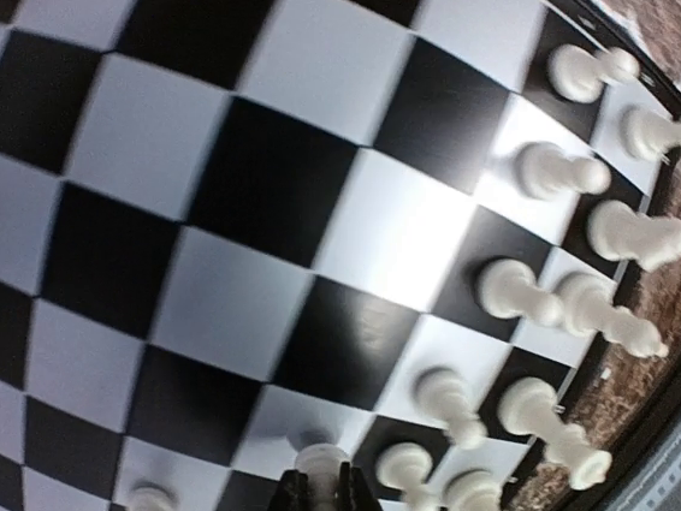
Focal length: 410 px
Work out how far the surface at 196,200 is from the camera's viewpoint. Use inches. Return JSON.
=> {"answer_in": 3.5}
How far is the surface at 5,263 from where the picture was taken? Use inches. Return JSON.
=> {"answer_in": 3.2}
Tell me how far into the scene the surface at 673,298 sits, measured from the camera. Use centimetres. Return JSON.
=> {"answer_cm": 14.9}
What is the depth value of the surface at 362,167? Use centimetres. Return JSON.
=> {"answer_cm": 9.4}
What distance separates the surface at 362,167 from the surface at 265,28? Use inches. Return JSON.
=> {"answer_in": 1.6}
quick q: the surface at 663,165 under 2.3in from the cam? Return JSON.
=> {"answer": false}
